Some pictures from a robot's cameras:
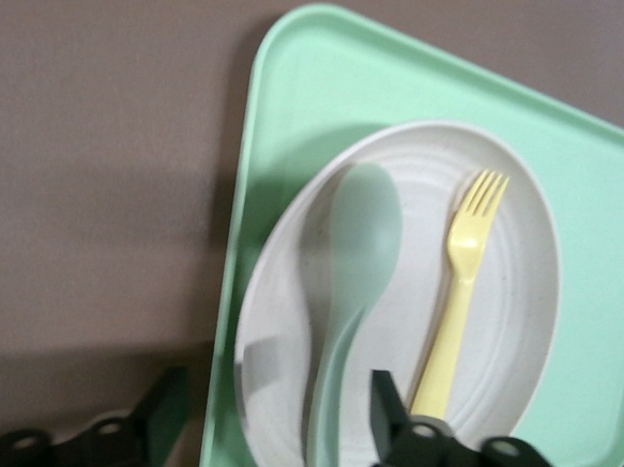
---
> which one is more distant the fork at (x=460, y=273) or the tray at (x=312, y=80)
the fork
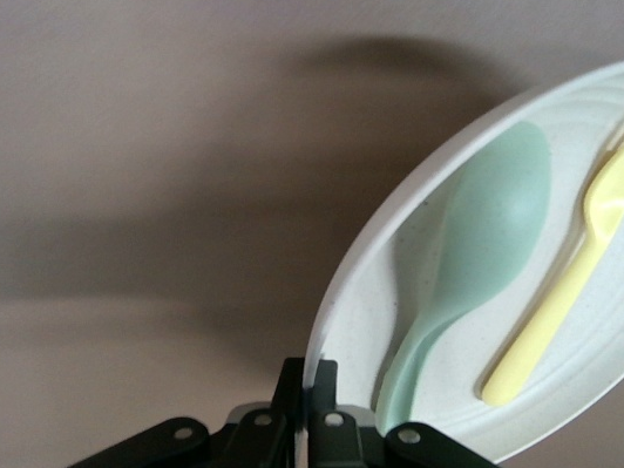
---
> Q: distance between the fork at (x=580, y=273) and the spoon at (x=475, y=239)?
approximately 64 mm
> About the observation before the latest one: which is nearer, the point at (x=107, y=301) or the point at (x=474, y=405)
the point at (x=107, y=301)
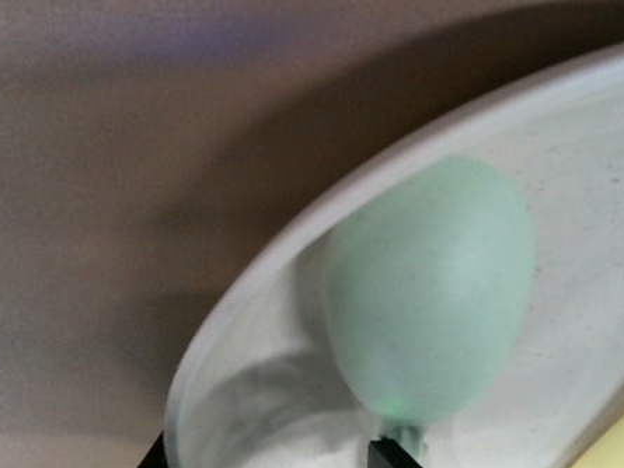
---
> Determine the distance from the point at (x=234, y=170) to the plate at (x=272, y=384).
approximately 57 mm
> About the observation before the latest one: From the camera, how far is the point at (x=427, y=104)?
approximately 200 mm
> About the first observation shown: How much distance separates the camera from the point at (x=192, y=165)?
approximately 164 mm
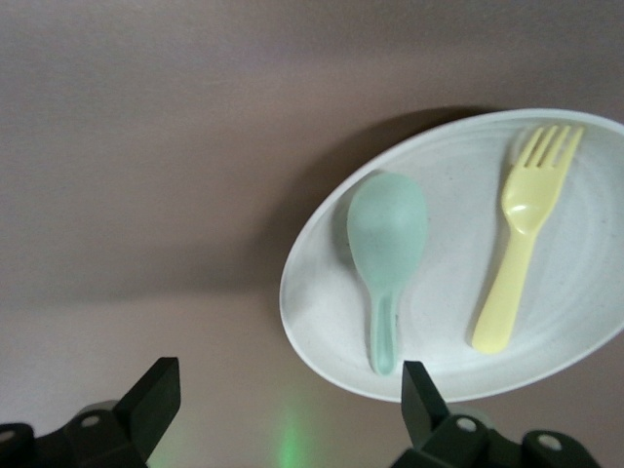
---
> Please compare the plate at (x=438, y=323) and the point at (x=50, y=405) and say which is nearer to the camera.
the plate at (x=438, y=323)
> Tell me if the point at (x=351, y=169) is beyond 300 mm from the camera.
no
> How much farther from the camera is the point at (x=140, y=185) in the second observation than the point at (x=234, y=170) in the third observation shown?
95 mm
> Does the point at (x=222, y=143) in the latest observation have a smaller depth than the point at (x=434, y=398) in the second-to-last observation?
no
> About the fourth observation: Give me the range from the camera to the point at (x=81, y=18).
approximately 137 mm
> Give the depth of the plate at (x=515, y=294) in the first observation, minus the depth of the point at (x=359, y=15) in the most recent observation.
112 mm
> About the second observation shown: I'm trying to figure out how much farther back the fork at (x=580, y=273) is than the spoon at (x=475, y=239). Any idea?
approximately 29 mm
